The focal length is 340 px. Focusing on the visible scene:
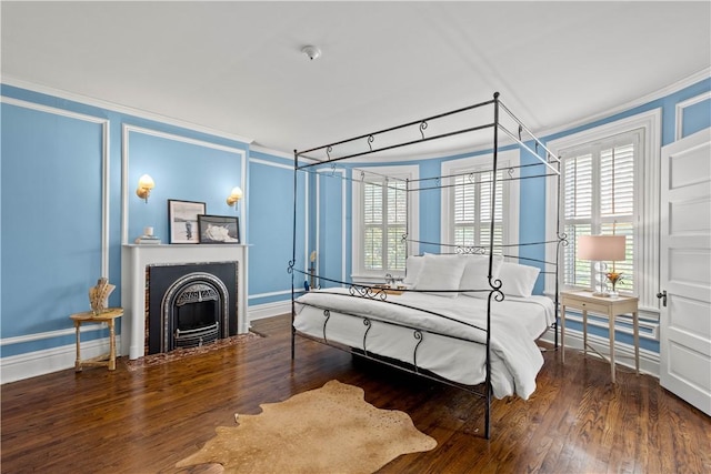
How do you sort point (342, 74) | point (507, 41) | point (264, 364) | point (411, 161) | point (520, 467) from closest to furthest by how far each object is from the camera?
point (520, 467) < point (507, 41) < point (342, 74) < point (264, 364) < point (411, 161)

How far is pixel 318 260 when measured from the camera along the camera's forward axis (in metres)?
6.12

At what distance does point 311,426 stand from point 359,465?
1.68ft

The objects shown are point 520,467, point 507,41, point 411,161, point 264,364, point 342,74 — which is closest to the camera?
point 520,467

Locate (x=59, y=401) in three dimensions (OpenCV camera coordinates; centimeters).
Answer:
(-234, 130, 271)

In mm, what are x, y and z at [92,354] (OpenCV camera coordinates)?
(-2730, 1224, 3557)

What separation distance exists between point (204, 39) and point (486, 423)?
3.27 meters

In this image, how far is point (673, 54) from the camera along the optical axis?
8.63 feet

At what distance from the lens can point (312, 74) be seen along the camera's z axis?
2975 millimetres

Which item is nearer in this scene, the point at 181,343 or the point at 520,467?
the point at 520,467

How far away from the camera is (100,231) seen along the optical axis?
3617 millimetres

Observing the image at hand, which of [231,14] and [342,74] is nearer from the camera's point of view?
[231,14]

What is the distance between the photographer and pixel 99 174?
360 cm

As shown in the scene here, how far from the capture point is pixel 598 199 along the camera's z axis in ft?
12.5

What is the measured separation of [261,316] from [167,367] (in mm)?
2076

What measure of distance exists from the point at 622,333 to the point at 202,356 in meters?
4.46

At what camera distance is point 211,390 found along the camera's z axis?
2.92 meters

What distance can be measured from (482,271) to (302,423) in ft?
7.90

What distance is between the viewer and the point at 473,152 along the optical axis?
5234 millimetres

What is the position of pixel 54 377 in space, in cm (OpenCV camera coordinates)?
(-278, 130, 316)

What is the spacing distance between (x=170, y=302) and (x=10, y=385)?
4.60 ft

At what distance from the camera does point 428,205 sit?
5.67m

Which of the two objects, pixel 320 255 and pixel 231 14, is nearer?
pixel 231 14
